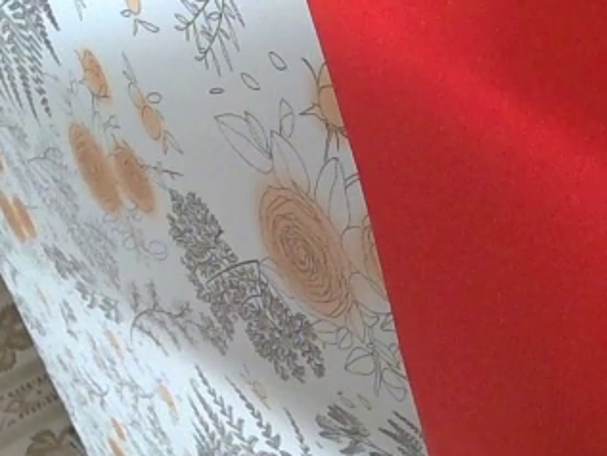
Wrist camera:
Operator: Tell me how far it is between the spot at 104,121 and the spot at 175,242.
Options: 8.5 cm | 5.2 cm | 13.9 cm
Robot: 5.2 cm
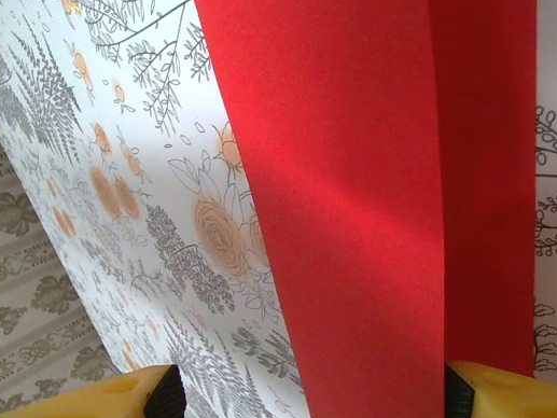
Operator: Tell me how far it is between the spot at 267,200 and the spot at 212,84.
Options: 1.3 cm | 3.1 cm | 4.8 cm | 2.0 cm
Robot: 4.8 cm
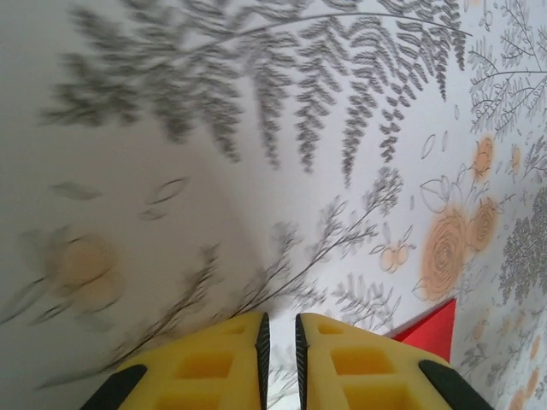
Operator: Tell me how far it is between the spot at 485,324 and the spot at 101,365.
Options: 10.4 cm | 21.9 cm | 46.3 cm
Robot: 21.9 cm
